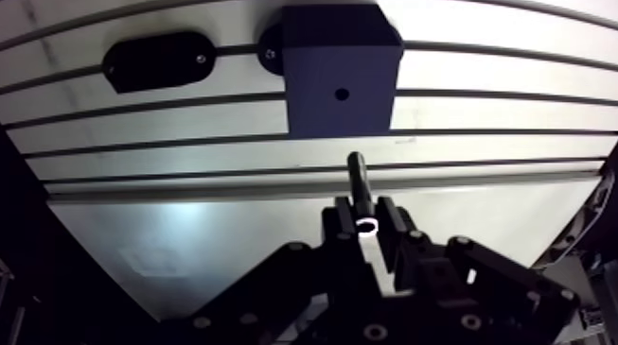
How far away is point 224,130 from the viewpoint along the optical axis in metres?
0.347

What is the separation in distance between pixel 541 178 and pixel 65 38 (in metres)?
0.566

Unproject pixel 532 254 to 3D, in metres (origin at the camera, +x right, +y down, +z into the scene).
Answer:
(0.415, 0.151, 0.569)

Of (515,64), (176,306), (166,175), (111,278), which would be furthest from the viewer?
(176,306)

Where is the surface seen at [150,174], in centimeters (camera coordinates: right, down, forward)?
(-18.2, 0.2, 38.8)

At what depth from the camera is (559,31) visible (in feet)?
0.865

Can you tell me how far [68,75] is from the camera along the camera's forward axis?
28.6cm

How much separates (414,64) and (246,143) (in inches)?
7.07

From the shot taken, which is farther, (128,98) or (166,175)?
(166,175)

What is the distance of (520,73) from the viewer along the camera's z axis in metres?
0.302

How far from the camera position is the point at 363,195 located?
0.175 m

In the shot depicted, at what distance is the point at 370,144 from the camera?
0.369 m

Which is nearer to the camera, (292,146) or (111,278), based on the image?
(292,146)

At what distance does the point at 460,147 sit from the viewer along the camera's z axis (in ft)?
1.238

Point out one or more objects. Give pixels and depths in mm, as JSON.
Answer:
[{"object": "block", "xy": [340, 82], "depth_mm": 229}, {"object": "bolt", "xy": [357, 178], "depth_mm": 185}]

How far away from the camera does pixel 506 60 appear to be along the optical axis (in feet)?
0.959

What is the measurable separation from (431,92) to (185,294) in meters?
0.531

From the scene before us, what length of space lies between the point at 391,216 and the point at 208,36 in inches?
8.26
